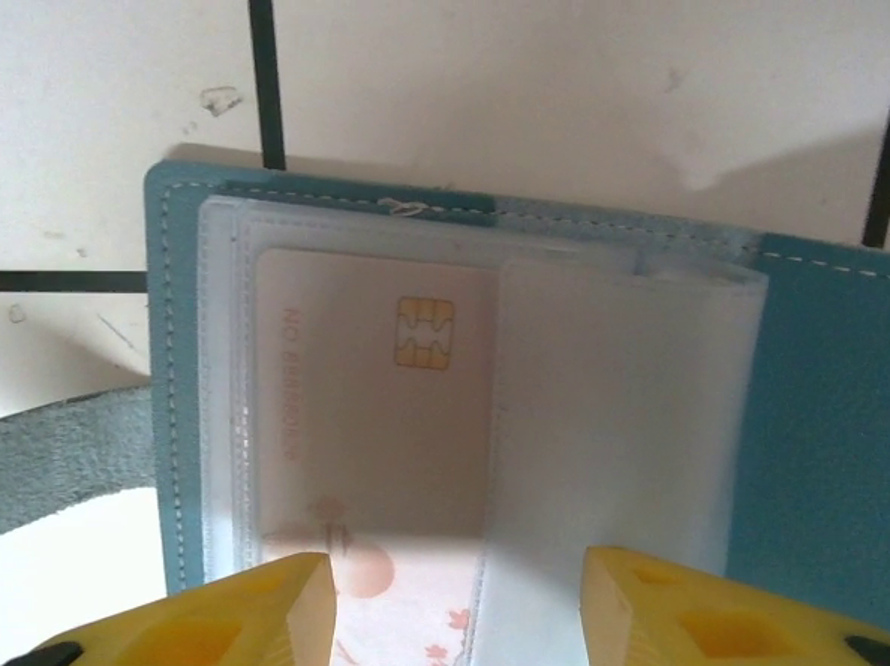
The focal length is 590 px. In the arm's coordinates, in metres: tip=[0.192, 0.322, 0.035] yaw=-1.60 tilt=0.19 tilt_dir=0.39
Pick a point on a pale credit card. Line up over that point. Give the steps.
Pale credit card: at (372, 434)
Spot straight below the gripper: (462, 537)
Offset right in the picture ≈ -0.016 m
Offset up in the picture ≈ 0.020 m
Picture right, in the arm's axes = (cos(yaw), sin(yaw)) = (cos(-1.60), sin(-1.60)) = (-0.029, -1.000)
Picture up, in the arm's axes = (-sin(yaw), cos(yaw)) = (1.000, -0.029)
Move = offset right * picture right + offset up * picture up = -0.016 * (-0.029, -1.000) + 0.020 * (1.000, -0.029) = (0.020, 0.015) m
Target = tip + move = (0.192, 0.322) + (0.020, 0.015) = (0.212, 0.337) m
Distance to move = sqrt(0.020^2 + 0.015^2) = 0.025 m
Lined up already (within 0.02 m)? 0.025 >= 0.02, so no
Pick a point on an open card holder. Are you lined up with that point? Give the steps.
Open card holder: at (842, 451)
Spot straight below the gripper: (462, 537)
Offset right in the picture ≈ 0.068 m
Offset up in the picture ≈ 0.013 m
Picture right, in the arm's axes = (cos(yaw), sin(yaw)) = (cos(-1.60), sin(-1.60)) = (-0.029, -1.000)
Picture up, in the arm's axes = (-sin(yaw), cos(yaw)) = (1.000, -0.029)
Move = offset right * picture right + offset up * picture up = 0.068 * (-0.029, -1.000) + 0.013 * (1.000, -0.029) = (0.011, -0.068) m
Target = tip + move = (0.192, 0.322) + (0.011, -0.068) = (0.203, 0.254) m
Distance to move = sqrt(0.011^2 + (-0.068)^2) = 0.069 m
Lined up (within 0.02 m)? 0.069 >= 0.02, so no
